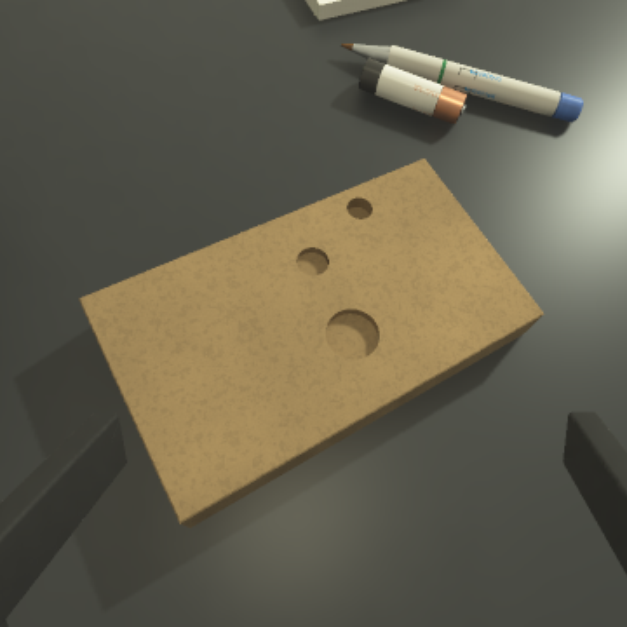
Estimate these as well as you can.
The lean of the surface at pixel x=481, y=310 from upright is 90°.
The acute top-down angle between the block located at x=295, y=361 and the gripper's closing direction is 32°.
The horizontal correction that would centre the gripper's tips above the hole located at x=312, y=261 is 72 millimetres.
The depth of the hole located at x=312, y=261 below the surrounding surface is 4 millimetres.
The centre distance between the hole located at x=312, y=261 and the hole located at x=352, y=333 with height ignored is 31 millimetres.
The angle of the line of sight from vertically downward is 25°.
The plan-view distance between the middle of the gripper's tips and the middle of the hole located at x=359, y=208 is 97 millimetres.
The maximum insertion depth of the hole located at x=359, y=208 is 6 millimetres.
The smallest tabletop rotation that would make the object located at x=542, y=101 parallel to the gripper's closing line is 13°.
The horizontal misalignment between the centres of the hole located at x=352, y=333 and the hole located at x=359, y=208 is 53 millimetres.
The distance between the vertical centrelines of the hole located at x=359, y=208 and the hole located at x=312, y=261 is 30 millimetres.
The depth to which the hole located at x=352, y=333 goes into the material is 4 millimetres.
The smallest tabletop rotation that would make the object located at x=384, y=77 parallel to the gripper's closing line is 20°.
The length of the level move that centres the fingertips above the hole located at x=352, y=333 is 44 millimetres.
